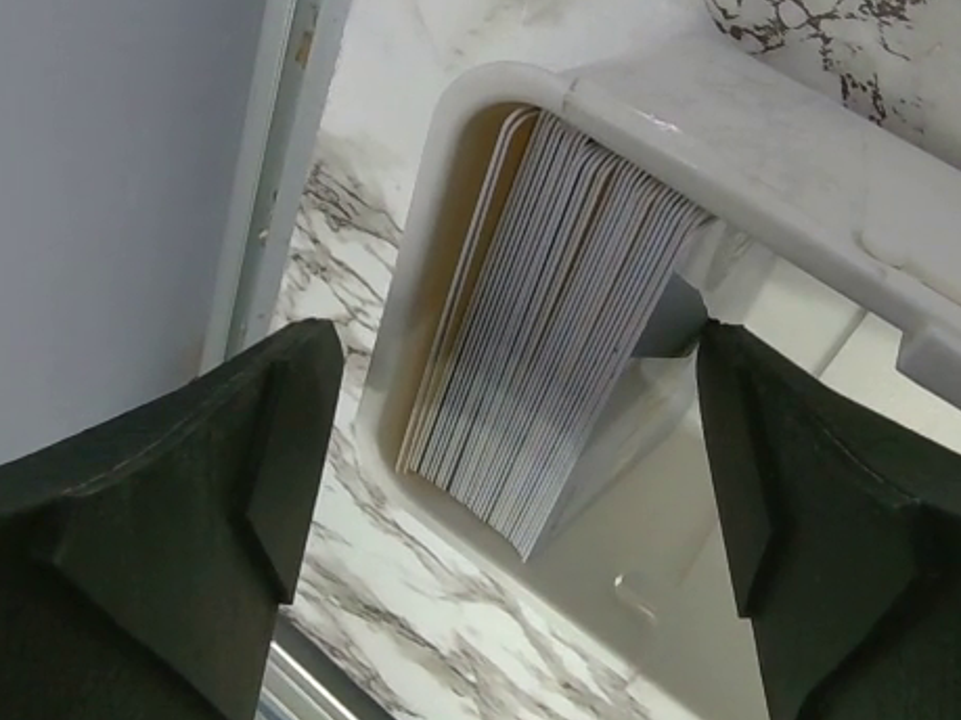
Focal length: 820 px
Input: Is the statement 'the metal rail near (306, 40) is to the right of the gripper, as the camera sees it' false or true?
Output: False.
Input: Which of the metal rail near (306, 40) or the credit cards near (547, 333) would a wiper moving upward from the image's bottom border reach sooner?
Output: The credit cards.
Input: To get the metal rail near (306, 40) more centred, should the arm rotate the camera a bit right?
Output: No.
Input: Leaving out the nearer of the metal rail near (306, 40) and the credit cards near (547, 333) to the camera, is the credit cards near (547, 333) the one left?
Output: No.
